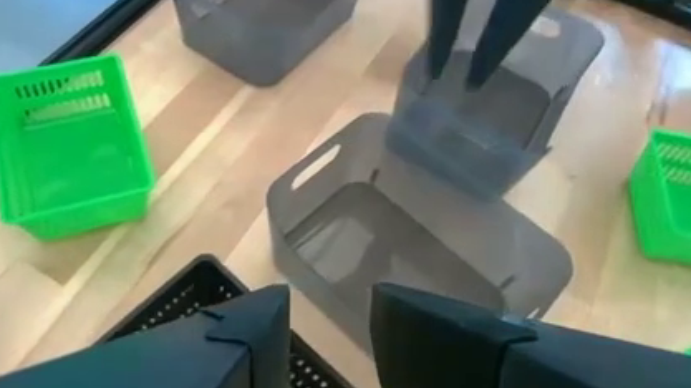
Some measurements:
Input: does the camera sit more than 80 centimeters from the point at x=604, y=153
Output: no
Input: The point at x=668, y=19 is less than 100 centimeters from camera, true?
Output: yes
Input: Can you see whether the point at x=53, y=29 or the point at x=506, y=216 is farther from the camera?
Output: the point at x=53, y=29
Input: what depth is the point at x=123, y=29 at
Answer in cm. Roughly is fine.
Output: approximately 55 centimeters
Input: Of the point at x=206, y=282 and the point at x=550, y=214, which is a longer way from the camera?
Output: the point at x=550, y=214
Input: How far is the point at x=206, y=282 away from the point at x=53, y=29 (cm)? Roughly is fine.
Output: approximately 167 centimeters
